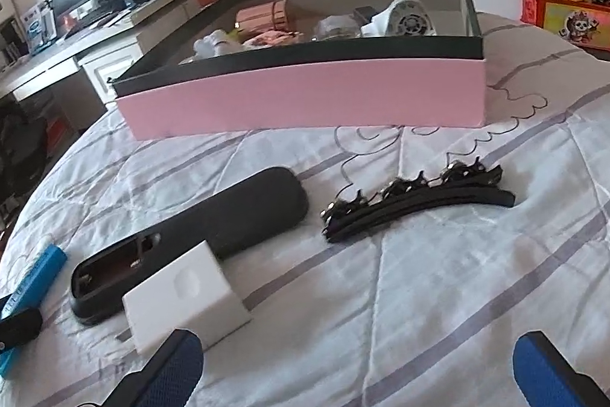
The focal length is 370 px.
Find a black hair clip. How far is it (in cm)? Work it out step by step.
Location: (461, 184)
Edge pixels: (321, 217), (499, 181)
Apparent size = sqrt((499 - 321)^2 + (217 - 181)^2) = 182 px
Real size: about 8.9 cm
Distance = focal length * real size / apparent size = 370 * 8.9 / 182 = 18.1 cm
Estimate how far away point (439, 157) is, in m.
0.198
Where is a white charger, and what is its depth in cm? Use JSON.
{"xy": [189, 293], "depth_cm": 14.1}
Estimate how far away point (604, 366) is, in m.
0.109
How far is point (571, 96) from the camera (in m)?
0.220
